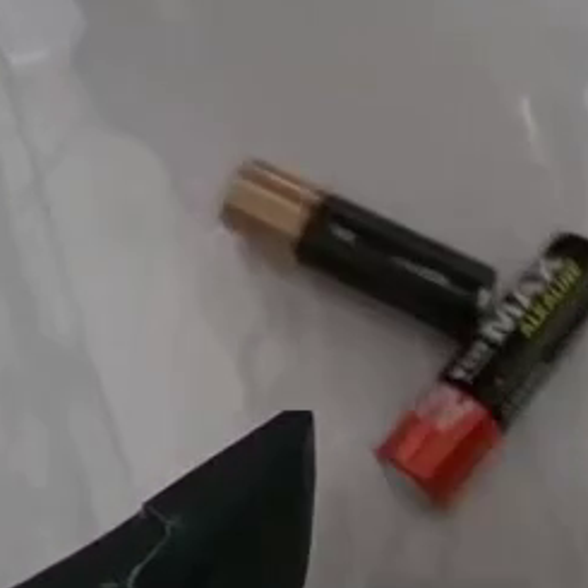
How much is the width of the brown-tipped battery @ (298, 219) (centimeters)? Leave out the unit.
1.3
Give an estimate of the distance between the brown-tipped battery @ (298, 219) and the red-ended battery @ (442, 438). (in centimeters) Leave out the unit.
4.5
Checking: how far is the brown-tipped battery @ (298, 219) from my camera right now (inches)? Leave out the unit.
5.3
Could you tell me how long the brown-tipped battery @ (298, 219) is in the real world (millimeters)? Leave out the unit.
49
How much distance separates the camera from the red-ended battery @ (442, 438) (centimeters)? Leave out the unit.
11.7
